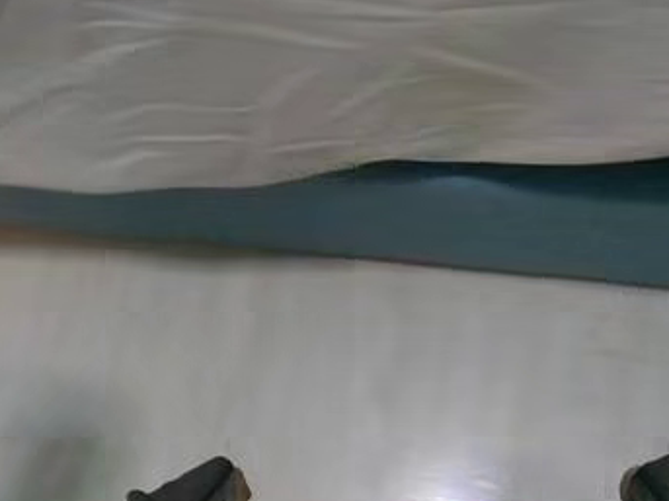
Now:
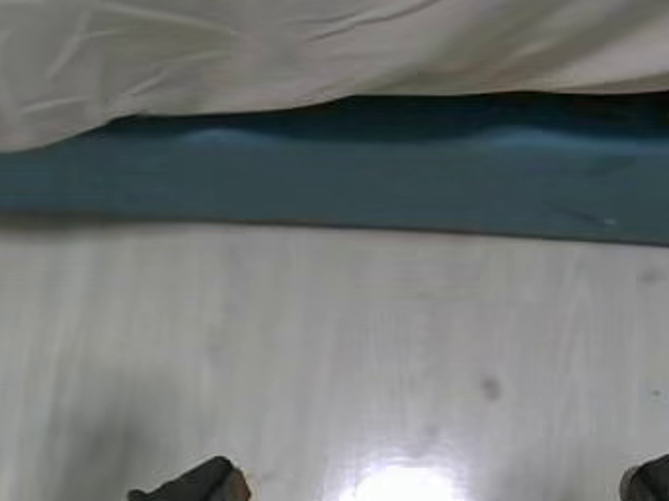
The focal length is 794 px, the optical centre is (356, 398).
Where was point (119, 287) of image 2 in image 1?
[287, 324]
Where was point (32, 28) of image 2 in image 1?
[336, 70]
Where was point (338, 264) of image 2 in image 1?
[523, 312]
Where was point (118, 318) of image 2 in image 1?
[285, 357]
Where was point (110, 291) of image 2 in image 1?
[276, 328]
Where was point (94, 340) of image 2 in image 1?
[259, 378]
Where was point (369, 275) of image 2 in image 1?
[557, 326]
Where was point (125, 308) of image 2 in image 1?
[293, 347]
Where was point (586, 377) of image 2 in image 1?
out of view
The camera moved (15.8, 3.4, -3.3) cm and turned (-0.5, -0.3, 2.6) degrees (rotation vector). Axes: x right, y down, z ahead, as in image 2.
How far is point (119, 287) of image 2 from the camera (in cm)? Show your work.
Same point in image 1: (287, 324)
Lens distortion: small
With the camera's turn undone = (287, 324) rotated by (0.5, 0.3, -2.6) degrees = (288, 320)
Shift in x = 288 - 119 = 169 px
Pixels from centre = 288 - 356 = -68 px
Depth = (focal length * move right - pixels from centre * move ahead) / shift = (794 * 15.8 - (-68) * (-3.3)) / 169 = (12545.2 - 224.4) / 169 = 12320.8 / 169 = 72.9 cm
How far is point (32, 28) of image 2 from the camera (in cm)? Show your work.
Same point in image 1: (336, 70)
Lens distortion: small
With the camera's turn undone = (336, 70) rotated by (0.5, 0.3, -2.6) degrees = (325, 63)
Shift in x = 325 - 32 = 293 px
Pixels from centre = 325 - 356 = -31 px
Depth = (focal length * move right - pixels from centre * move ahead) / shift = (794 * 15.8 - (-31) * (-3.3)) / 293 = (12545.2 - 102.3) / 293 = 12442.9 / 293 = 42.5 cm
